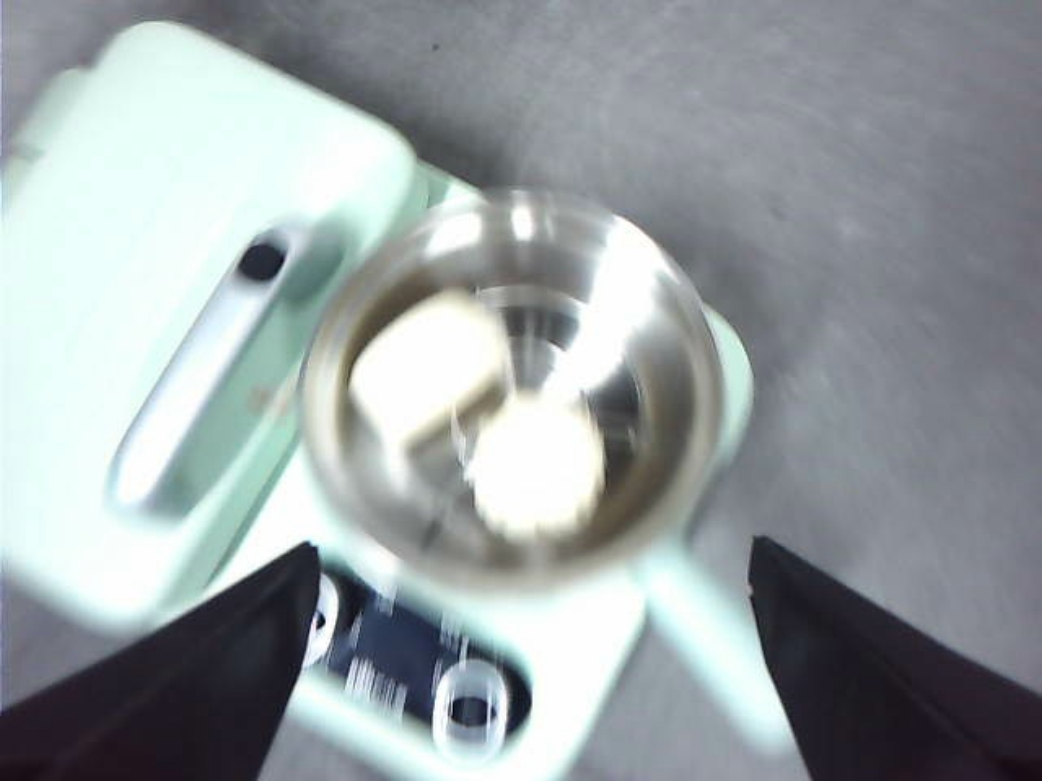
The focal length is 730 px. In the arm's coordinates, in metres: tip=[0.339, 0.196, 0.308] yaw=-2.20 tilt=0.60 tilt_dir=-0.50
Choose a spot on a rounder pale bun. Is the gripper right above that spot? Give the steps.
Rounder pale bun: at (536, 464)
Spot straight below the gripper: (566, 560)
Offset right in the image ≈ -0.012 m
Offset up in the image ≈ 0.036 m
Image right, in the arm's axes = (cos(yaw), sin(yaw)) = (cos(-2.20), sin(-2.20)) = (-0.589, -0.808)
Image up, in the arm's axes = (-sin(yaw), cos(yaw)) = (0.808, -0.589)
Move = offset right * image right + offset up * image up = -0.012 * (-0.589, -0.808) + 0.036 * (0.808, -0.589) = (0.036, -0.012) m
New position = tip + move = (0.339, 0.196) + (0.036, -0.012) = (0.375, 0.184) m
Distance to move = sqrt(0.036^2 + (-0.012)^2) = 0.038 m
Lined up (within 0.02 m)? 0.038 >= 0.02, so no
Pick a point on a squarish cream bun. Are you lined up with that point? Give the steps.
Squarish cream bun: at (425, 366)
Spot straight below the gripper: (566, 560)
Offset right in the image ≈ -0.054 m
Offset up in the image ≈ 0.071 m
Image right, in the arm's axes = (cos(yaw), sin(yaw)) = (cos(-2.20), sin(-2.20)) = (-0.589, -0.808)
Image up, in the arm's axes = (-sin(yaw), cos(yaw)) = (0.808, -0.589)
Move = offset right * image right + offset up * image up = -0.054 * (-0.589, -0.808) + 0.071 * (0.808, -0.589) = (0.089, 0.002) m
New position = tip + move = (0.339, 0.196) + (0.089, 0.002) = (0.428, 0.198) m
Distance to move = sqrt(0.089^2 + 0.002^2) = 0.089 m
Lined up (within 0.02 m)? 0.089 >= 0.02, so no
